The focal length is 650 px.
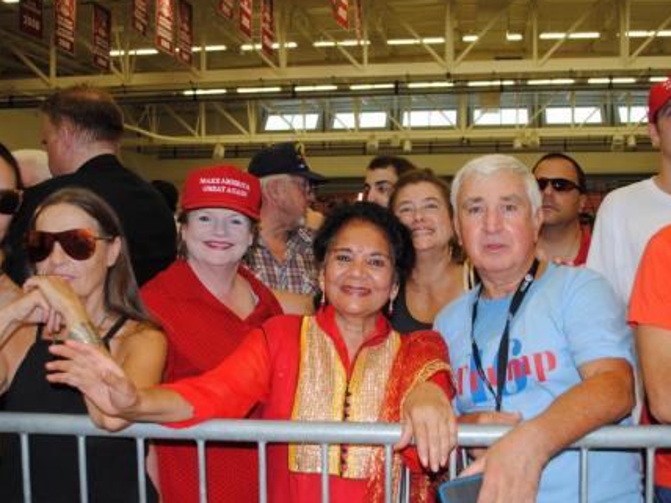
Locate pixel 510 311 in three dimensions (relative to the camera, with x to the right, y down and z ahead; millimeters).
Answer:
(551, 188, 2022)

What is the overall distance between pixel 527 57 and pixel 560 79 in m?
3.44

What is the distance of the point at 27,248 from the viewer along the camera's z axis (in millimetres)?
2203

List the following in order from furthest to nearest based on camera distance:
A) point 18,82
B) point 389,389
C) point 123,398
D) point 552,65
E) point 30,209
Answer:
1. point 18,82
2. point 552,65
3. point 30,209
4. point 389,389
5. point 123,398

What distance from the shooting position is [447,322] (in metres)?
2.25

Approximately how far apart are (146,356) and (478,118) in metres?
20.1

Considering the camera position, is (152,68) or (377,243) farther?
(152,68)

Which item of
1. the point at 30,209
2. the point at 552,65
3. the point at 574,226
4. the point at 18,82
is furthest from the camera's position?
the point at 18,82

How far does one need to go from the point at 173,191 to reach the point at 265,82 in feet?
29.0

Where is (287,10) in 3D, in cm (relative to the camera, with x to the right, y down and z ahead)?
(-104, -532, 1447)

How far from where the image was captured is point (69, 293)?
6.28 ft

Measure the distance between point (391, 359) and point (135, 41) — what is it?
55.6 feet

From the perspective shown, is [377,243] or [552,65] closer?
[377,243]

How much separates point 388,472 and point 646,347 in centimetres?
84

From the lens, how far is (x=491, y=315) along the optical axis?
6.91 ft

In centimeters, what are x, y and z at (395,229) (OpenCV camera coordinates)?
(23, -8, 241)

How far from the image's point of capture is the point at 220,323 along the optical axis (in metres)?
2.56

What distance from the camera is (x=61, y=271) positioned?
219cm

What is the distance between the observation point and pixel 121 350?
2109mm

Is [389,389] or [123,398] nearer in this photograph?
[123,398]

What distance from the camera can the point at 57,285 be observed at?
6.28 feet

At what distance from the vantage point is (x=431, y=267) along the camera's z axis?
3.28 metres

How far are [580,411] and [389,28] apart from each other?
53.1 feet
